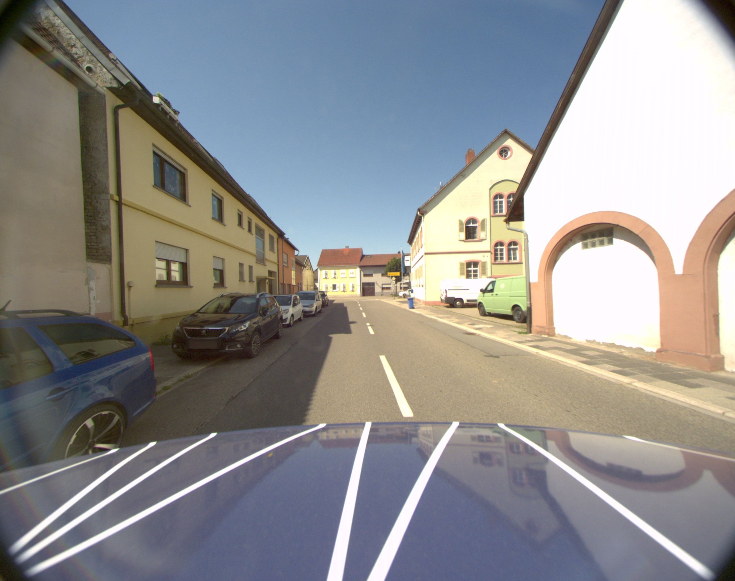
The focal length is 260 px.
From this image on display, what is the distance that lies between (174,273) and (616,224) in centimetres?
1271

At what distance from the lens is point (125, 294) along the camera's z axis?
6.76 metres

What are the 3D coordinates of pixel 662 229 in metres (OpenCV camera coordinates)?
(5.44, -1.17, 4.78)

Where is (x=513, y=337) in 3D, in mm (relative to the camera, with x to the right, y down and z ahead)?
(4693, 1421, 8404)

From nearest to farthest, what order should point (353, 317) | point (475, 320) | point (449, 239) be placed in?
point (475, 320)
point (353, 317)
point (449, 239)

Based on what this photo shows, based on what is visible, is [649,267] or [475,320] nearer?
[649,267]

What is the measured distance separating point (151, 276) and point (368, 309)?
15.5 m

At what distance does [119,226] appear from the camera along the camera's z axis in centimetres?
662

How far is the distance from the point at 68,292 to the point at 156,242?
2.95m

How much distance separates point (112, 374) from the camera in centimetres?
249

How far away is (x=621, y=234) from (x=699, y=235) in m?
1.47

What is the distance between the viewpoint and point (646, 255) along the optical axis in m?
5.27

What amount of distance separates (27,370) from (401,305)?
24.3 meters

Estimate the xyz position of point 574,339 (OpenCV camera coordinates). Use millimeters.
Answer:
(5587, 1245, 7019)

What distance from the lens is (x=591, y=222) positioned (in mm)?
6137

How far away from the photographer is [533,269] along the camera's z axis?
8.11 m

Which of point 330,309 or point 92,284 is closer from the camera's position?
point 92,284

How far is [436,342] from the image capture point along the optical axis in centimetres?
808

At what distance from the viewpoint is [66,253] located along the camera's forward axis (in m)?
5.42

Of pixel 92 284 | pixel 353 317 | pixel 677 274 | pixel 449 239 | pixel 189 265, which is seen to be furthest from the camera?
pixel 449 239

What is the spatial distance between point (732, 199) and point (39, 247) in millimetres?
11906

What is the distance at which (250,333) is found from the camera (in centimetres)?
584

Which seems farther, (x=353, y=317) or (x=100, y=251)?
(x=353, y=317)
